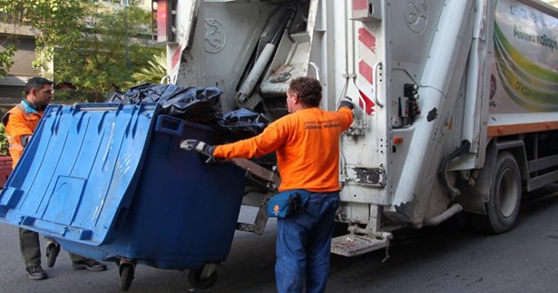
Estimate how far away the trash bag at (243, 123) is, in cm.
368.0
